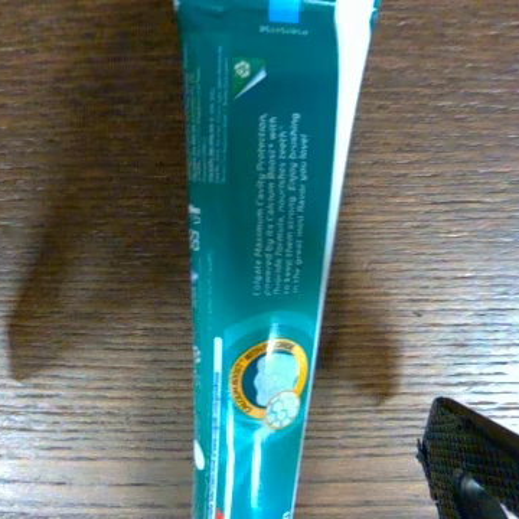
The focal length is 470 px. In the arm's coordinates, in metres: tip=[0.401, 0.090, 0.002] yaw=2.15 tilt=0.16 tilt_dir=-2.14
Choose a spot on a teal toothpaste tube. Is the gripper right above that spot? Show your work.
Teal toothpaste tube: pixel (273, 51)
Spot straight below the gripper: (197, 425)
Gap right in the picture ≈ 0.011 m
Gap up in the picture ≈ 0.070 m
Picture right, in the arm's axes = (cos(yaw), sin(yaw)) = (cos(2.15), sin(2.15)) = (-0.547, 0.837)
Picture up, in the arm's axes = (-sin(yaw), cos(yaw)) = (-0.837, -0.547)
Move = gap right × picture right + gap up × picture up = 0.011 × (-0.547, 0.837) + 0.070 × (-0.837, -0.547) = (-0.065, -0.029) m
Target = tip + move = (0.401, 0.090) + (-0.065, -0.029) = (0.336, 0.061) m
Distance to move = √((-0.065)² + (-0.029)²) = 0.071 m
Lined up (within 0.02 m)? 0.071 ≥ 0.02, so no
